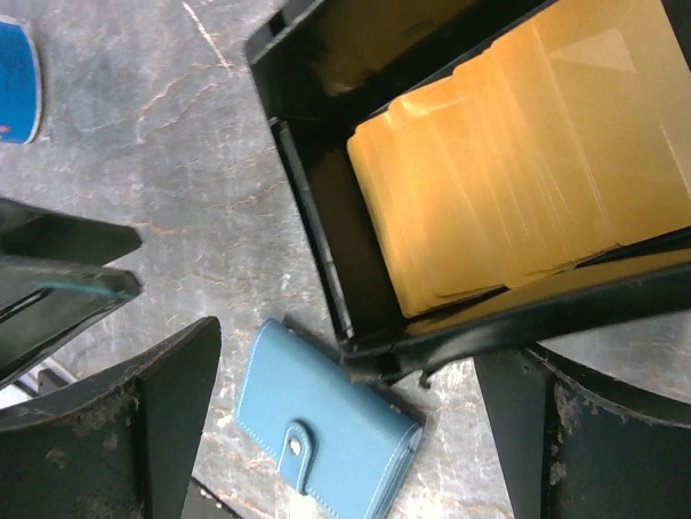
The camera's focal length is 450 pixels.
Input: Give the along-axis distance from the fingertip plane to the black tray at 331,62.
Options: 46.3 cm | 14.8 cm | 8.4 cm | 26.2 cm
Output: 8.4 cm
